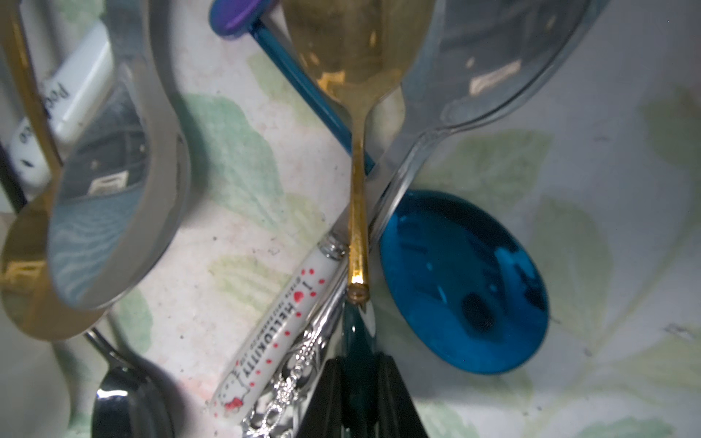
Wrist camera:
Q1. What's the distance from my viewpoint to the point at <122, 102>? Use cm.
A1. Approx. 7 cm.

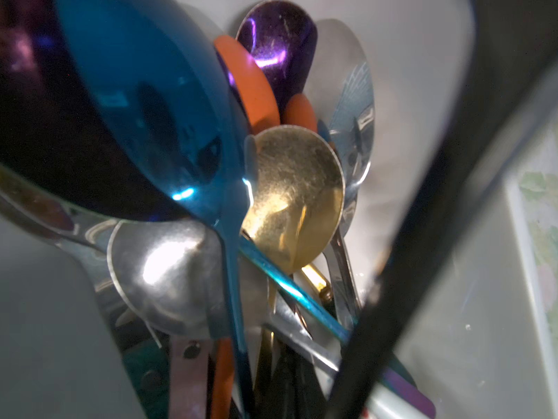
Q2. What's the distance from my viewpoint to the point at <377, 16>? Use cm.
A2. Approx. 11 cm.

